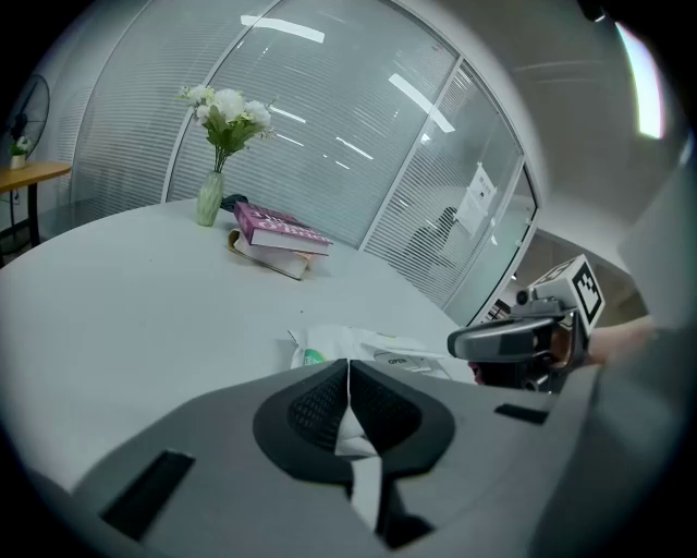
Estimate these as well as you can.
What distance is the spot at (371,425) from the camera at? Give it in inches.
That's 2.8 in.

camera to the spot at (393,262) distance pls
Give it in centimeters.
The spot at (393,262) sits about 106.1 cm away.

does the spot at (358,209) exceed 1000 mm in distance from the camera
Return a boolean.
false

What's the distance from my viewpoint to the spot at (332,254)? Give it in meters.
The camera is 0.596 m from the spot at (332,254).

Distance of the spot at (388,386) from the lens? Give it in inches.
Depth: 2.6 in.

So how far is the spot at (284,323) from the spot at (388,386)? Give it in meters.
Somewhere around 0.159 m.

